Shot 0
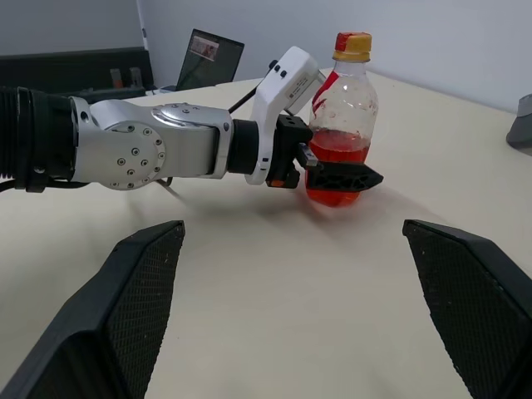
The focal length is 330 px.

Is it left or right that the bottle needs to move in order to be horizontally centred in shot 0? Left
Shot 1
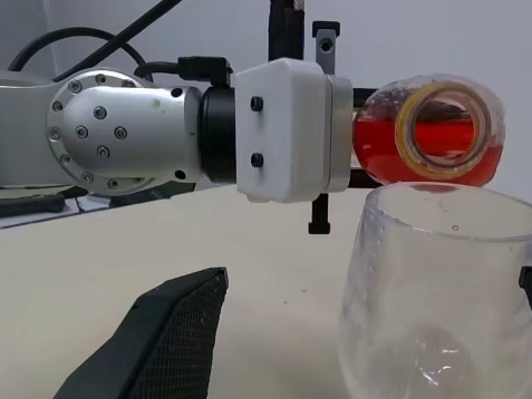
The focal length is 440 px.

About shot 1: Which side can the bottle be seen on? Right
